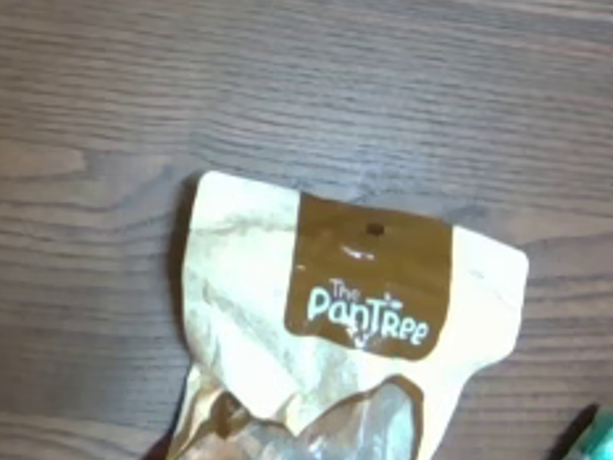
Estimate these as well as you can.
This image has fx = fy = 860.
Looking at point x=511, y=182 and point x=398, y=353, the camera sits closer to point x=398, y=353.
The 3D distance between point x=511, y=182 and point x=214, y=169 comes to 0.139 m.
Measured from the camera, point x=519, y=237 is 0.431 m away.
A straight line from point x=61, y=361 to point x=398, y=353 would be 0.148 m long.
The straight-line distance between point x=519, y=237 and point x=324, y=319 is 0.118 m.
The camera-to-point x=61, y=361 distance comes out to 0.377 m.
